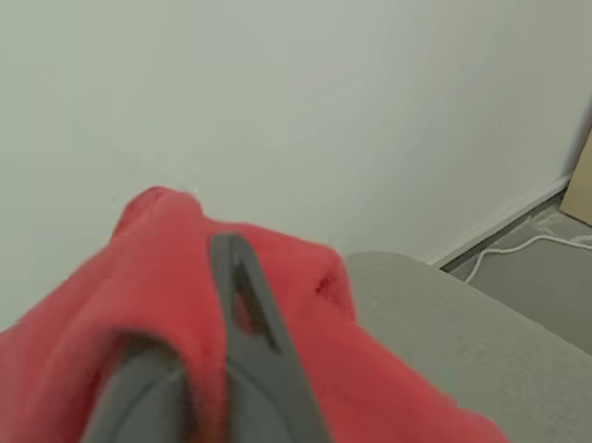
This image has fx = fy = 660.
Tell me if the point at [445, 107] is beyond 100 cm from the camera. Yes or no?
No.
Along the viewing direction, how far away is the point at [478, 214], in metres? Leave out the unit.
1.083
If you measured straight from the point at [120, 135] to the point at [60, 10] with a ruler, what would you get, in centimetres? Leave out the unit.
11.8
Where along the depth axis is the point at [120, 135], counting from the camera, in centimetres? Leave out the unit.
51.5
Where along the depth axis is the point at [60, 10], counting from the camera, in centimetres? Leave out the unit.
42.7
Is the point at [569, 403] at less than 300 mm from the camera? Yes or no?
No.
